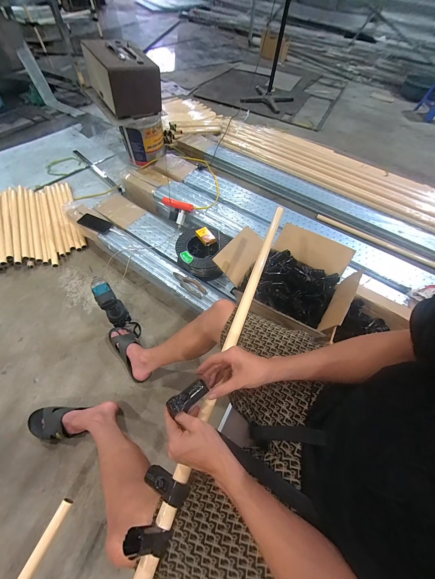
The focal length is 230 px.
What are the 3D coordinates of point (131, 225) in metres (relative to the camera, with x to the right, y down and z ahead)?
(-0.447, -0.334, 1.195)

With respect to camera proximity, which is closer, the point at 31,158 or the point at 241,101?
the point at 31,158

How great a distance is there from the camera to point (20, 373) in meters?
0.882

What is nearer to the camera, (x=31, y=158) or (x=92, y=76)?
(x=92, y=76)

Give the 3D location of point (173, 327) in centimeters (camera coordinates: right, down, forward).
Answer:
(-19.3, 17.0, 101.3)

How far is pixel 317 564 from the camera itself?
0.269 m

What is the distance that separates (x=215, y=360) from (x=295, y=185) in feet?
4.589

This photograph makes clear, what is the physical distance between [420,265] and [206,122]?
1.756m

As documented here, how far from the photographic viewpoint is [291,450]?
39.1cm

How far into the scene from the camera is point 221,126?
166.0 centimetres

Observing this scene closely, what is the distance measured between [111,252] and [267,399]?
0.952m

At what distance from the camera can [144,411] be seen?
0.830 meters

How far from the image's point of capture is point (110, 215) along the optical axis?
120.1cm

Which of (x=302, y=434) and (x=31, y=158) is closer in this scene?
(x=302, y=434)

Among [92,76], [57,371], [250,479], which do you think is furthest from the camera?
[92,76]

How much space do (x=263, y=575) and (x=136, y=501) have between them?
246mm

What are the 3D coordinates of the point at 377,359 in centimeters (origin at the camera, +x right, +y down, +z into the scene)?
(27.0, 11.7, 38.5)

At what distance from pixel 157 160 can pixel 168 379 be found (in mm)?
1384

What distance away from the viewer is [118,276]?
111.8 cm

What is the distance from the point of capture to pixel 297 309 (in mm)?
819

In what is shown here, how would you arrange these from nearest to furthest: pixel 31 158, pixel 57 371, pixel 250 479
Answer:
pixel 250 479 < pixel 57 371 < pixel 31 158

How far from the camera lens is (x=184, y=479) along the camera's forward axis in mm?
400

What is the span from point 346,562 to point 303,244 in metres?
0.870
